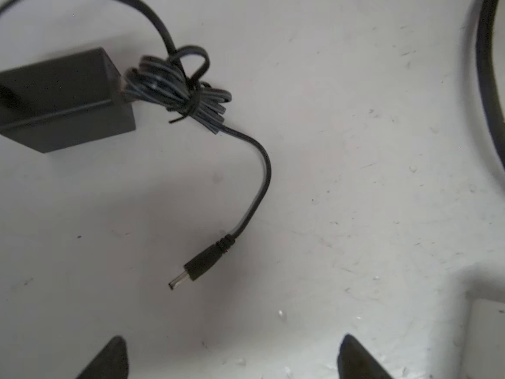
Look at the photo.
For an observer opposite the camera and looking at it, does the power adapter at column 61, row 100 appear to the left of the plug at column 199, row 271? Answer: No.
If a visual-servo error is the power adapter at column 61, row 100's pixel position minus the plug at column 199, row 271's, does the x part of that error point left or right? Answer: Left.
